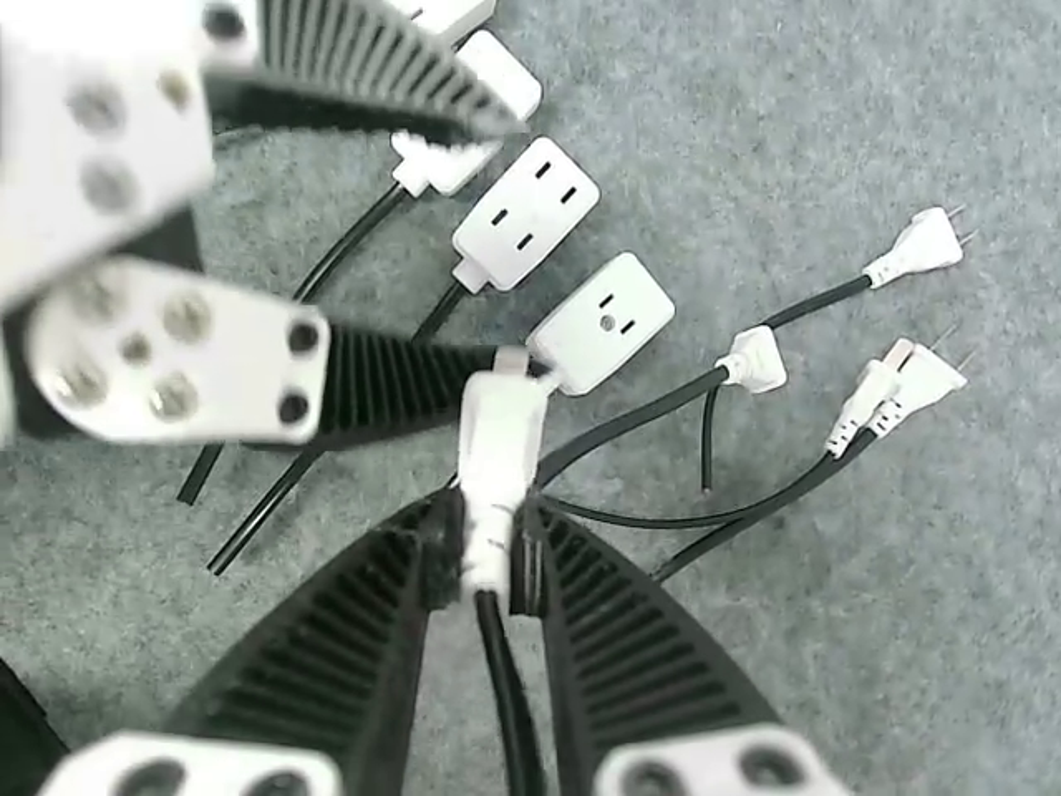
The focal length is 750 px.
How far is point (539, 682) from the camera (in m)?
0.274
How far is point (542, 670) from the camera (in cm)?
27.4
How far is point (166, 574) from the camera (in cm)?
25.3
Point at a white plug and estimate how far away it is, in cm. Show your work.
Position in the image: (617, 310)
Edges: (554, 368), (654, 279)
Apparent size = sqrt((654 - 554)^2 + (368 - 279)^2) = 134 px
True size: about 4.8 cm
Distance = focal length * true size / apparent size = 750 * 4.8 / 134 = 26.9 cm
